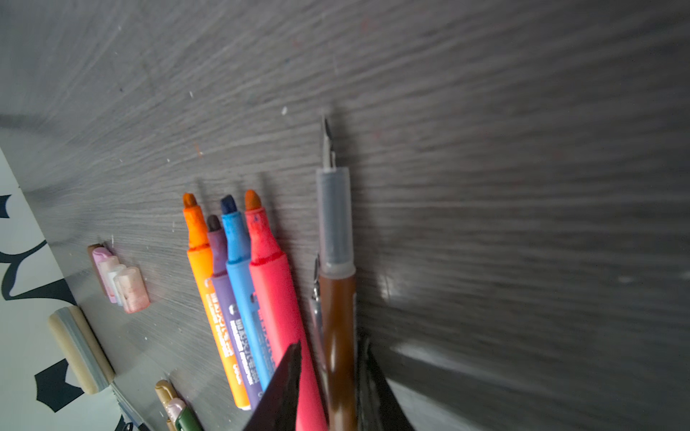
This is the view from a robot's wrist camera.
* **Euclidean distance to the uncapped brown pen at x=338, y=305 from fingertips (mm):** 27
